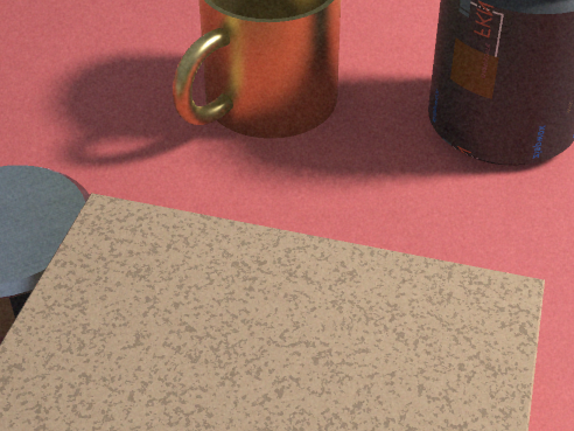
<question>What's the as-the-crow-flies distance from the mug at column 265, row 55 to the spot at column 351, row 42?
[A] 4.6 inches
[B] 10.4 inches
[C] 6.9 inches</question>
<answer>[A]</answer>
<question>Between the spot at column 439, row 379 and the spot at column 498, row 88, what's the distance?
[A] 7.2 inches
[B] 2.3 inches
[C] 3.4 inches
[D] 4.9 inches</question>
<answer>[A]</answer>
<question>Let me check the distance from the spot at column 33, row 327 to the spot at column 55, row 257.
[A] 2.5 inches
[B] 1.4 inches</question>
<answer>[B]</answer>
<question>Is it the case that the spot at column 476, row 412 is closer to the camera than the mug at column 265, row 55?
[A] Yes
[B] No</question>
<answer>[A]</answer>
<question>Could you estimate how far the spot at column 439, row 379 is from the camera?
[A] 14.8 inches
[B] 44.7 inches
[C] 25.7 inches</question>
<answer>[A]</answer>
